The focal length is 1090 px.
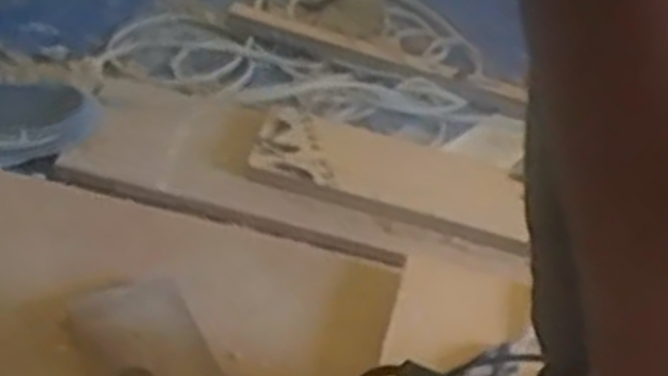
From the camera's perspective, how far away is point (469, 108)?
4.112 feet

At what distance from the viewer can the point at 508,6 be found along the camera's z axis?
141.2cm

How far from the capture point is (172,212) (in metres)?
1.02

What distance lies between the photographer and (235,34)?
129.0 cm

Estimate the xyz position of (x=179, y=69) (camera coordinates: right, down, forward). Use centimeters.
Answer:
(-17.2, -13.2, 121.0)

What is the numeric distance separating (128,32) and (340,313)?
1.513ft

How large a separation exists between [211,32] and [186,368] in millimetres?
538

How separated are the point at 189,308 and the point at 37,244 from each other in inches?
5.97

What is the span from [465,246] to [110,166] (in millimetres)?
351

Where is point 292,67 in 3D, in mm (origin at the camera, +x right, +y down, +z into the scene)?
(-48, -139, 1263)

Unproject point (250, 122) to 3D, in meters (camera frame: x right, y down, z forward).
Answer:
(-0.086, -0.067, 1.114)

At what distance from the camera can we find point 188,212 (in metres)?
1.02

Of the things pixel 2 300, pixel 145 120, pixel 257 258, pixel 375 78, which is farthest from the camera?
pixel 375 78

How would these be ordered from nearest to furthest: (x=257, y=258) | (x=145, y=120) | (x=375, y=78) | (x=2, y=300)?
1. (x=2, y=300)
2. (x=257, y=258)
3. (x=145, y=120)
4. (x=375, y=78)

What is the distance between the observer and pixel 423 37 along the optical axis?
1.34m

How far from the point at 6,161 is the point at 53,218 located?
8.5 centimetres

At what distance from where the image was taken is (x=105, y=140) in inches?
42.25

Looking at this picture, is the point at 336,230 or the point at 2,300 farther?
the point at 336,230

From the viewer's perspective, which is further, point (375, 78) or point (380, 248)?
point (375, 78)

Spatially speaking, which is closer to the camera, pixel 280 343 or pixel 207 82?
pixel 280 343

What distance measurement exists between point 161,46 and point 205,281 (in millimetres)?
376

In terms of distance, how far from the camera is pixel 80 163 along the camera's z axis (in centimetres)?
105.1

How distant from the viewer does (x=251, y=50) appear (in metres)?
1.27
